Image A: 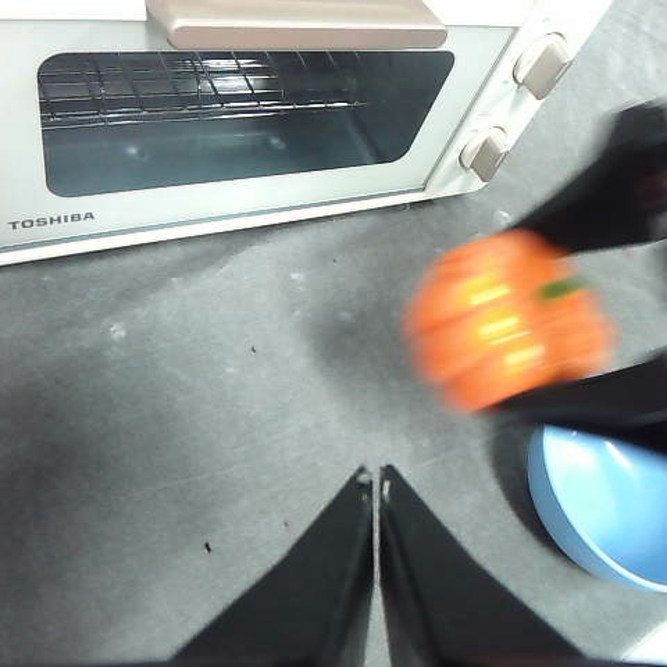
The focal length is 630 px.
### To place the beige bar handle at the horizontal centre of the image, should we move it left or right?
right

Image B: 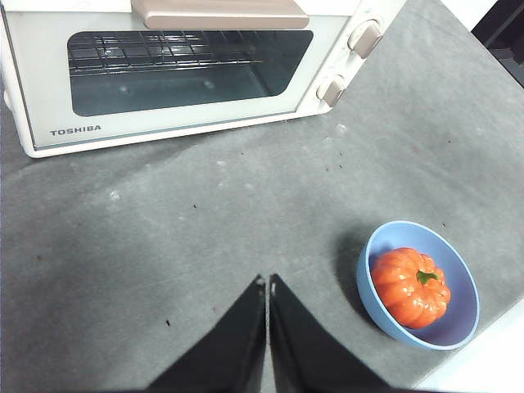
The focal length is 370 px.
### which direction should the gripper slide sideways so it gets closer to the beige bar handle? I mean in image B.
left

